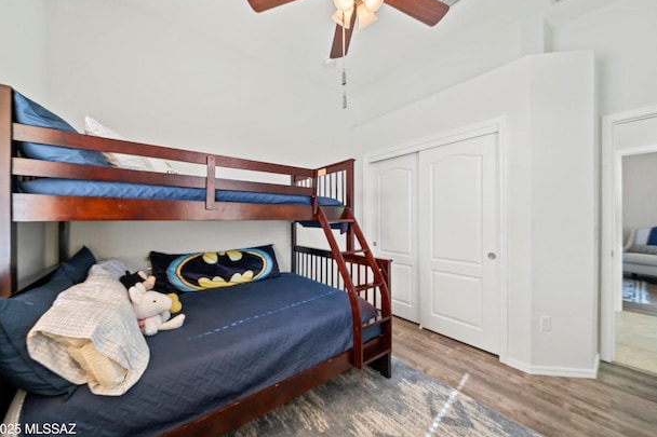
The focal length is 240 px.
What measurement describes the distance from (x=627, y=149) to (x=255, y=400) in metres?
3.32

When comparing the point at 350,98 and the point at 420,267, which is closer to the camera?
the point at 420,267

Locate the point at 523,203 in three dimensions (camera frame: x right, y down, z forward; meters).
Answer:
(1.63, -0.13, 2.02)

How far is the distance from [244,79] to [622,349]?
4578 millimetres

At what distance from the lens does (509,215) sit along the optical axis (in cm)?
210

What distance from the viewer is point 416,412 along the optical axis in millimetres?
1526

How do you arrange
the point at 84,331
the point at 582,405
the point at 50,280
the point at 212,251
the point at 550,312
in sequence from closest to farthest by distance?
1. the point at 84,331
2. the point at 50,280
3. the point at 582,405
4. the point at 550,312
5. the point at 212,251

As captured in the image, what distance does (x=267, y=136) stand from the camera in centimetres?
290

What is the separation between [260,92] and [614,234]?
3.71 m

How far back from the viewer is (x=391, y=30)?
2.33 meters

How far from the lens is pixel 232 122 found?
8.65ft

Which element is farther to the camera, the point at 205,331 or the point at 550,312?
the point at 550,312

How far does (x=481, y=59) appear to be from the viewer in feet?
7.98

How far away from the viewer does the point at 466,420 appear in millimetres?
1468

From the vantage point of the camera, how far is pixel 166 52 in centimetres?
226

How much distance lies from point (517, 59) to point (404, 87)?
46.5 inches

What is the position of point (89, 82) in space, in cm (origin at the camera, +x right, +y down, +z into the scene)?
(-192, -109, 193)

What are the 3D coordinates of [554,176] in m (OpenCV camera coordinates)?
(1.81, -0.34, 1.93)

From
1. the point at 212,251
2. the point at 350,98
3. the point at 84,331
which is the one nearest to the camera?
the point at 84,331

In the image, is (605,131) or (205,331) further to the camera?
(605,131)

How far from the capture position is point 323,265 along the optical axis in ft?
9.74

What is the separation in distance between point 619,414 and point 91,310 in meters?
2.91

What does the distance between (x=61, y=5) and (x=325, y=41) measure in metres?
2.12
